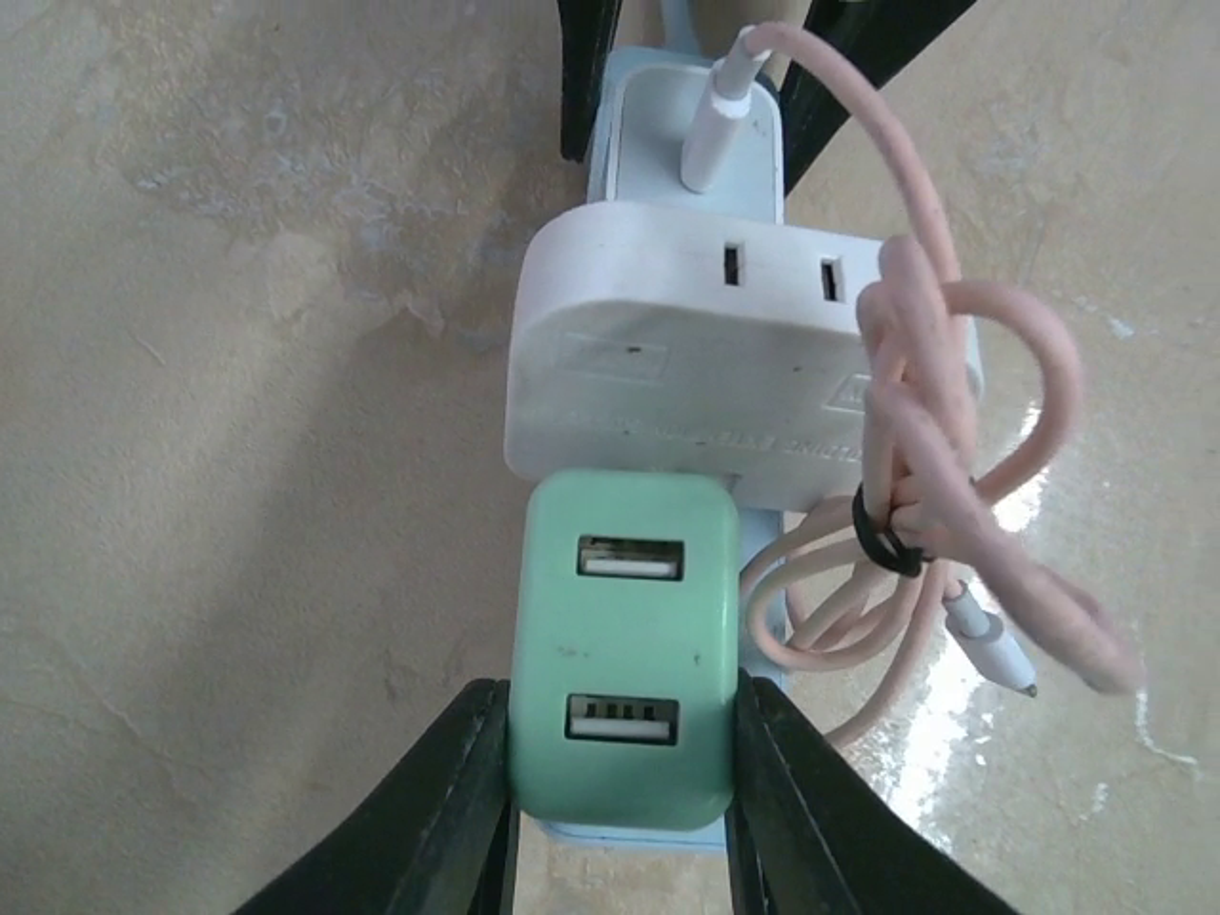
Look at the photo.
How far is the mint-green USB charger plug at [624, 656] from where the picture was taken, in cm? 8.4 cm.
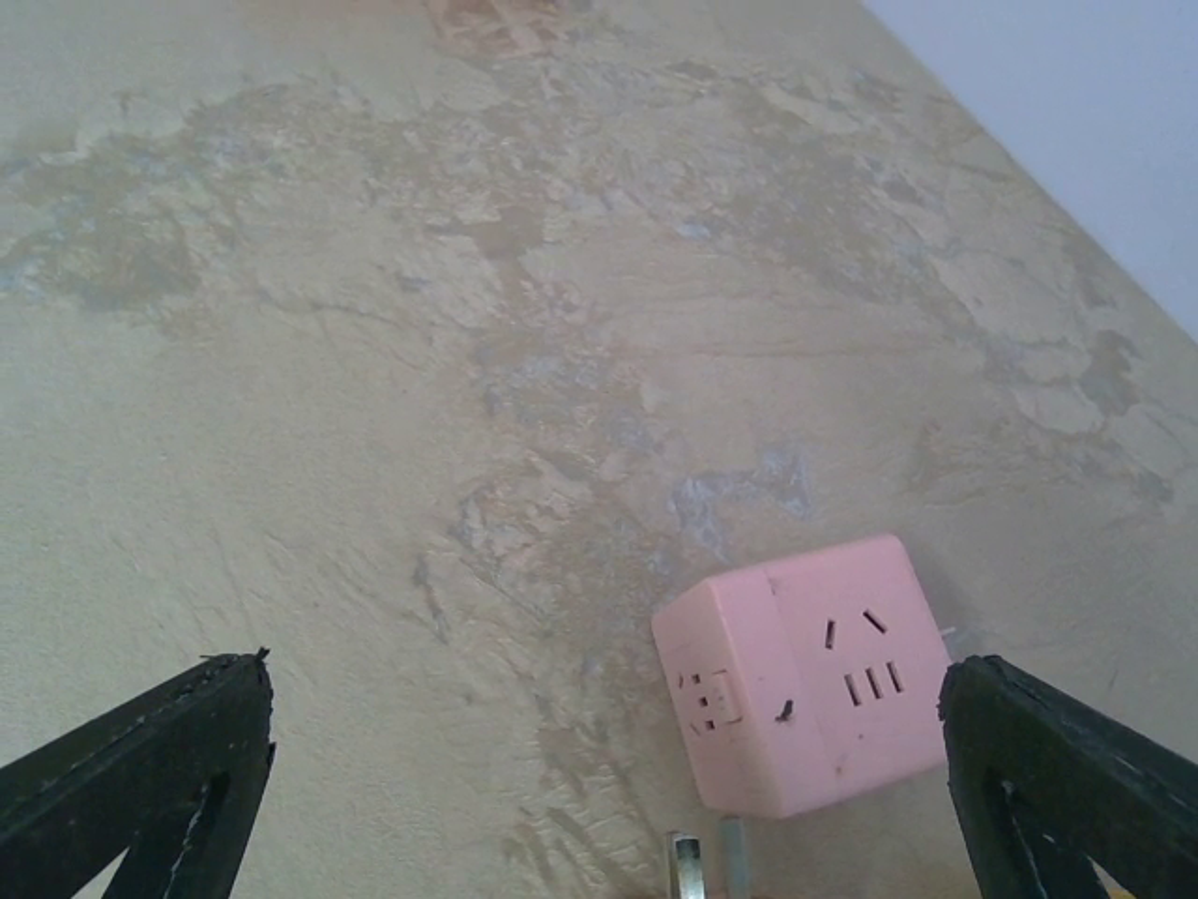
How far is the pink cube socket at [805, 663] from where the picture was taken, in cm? 18.2 cm.
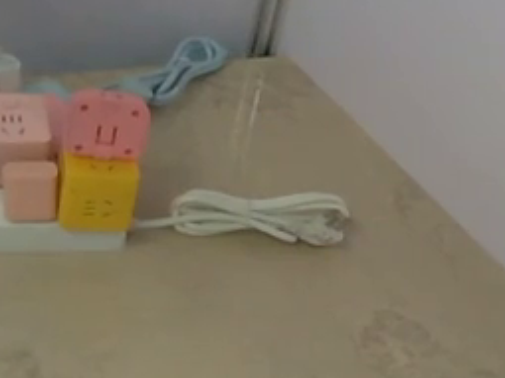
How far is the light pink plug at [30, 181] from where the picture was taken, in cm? 63.0 cm.
